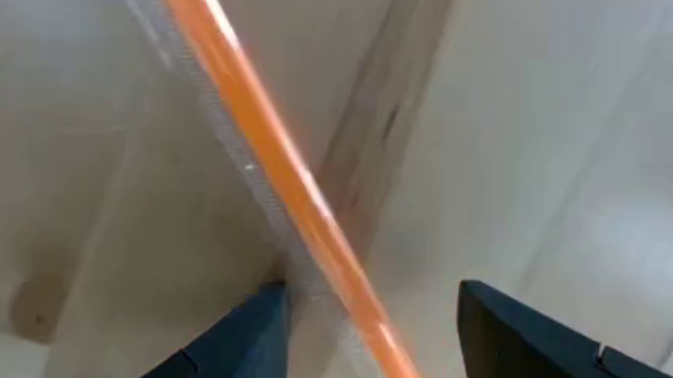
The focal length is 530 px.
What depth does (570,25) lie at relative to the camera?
4.30 inches

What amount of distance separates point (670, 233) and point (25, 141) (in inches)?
5.57

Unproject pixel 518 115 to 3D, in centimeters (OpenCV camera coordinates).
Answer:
(3.8, -1.5, 11.1)

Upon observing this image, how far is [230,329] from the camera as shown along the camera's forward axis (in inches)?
3.19

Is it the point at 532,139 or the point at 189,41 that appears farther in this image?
the point at 532,139

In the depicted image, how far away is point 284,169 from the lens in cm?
10.2

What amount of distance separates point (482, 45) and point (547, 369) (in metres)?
0.06

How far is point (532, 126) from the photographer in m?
0.11

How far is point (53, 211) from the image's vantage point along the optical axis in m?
0.09

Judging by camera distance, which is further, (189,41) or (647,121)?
(647,121)

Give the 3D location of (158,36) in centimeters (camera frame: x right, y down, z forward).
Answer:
(-3.0, -2.6, 9.1)

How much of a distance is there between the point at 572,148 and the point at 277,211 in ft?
0.21

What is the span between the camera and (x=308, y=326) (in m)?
0.11

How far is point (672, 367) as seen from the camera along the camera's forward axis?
0.467 feet

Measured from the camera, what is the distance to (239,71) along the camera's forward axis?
96 millimetres

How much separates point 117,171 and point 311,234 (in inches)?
1.50

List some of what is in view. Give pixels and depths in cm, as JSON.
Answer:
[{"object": "thin orange utensil", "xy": [307, 239], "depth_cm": 10.7}]

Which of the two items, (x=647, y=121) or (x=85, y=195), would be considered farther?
(x=647, y=121)
